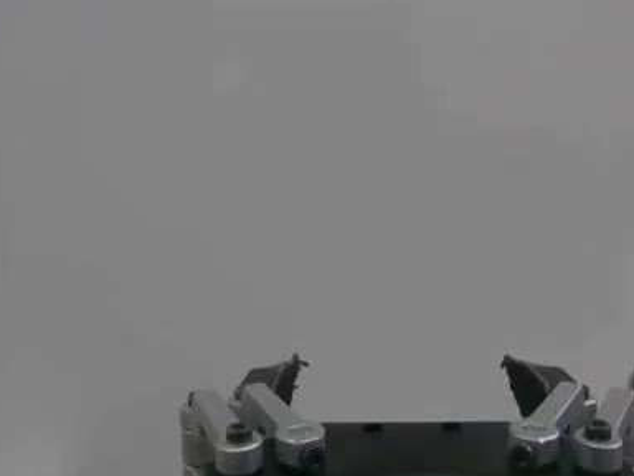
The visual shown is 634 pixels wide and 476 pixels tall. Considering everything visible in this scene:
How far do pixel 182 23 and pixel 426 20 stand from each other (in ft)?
0.899

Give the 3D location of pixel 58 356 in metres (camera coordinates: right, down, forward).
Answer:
(-0.302, 0.139, 0.670)

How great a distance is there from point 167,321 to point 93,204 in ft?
0.522

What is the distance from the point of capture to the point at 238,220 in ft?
2.084

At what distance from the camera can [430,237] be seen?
613mm

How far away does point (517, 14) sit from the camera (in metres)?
0.586

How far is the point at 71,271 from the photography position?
0.661 metres

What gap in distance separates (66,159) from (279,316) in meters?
0.303

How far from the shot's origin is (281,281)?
63.5cm

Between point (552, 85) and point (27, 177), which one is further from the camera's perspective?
point (27, 177)

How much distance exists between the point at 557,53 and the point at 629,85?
0.090m

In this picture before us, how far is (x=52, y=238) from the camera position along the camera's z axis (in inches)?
26.04

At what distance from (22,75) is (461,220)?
0.527 meters

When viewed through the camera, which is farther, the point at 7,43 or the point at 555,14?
the point at 7,43

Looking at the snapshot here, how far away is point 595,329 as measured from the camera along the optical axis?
0.600 meters

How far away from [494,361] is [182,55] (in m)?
0.500

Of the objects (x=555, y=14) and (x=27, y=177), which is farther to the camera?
(x=27, y=177)

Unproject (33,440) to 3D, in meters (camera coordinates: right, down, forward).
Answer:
(-0.337, 0.242, 0.682)

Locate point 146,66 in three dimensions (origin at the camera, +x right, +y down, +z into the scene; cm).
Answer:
(-19.1, -19.2, 63.6)

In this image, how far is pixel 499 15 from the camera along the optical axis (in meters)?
0.589

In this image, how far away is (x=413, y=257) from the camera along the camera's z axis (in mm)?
616
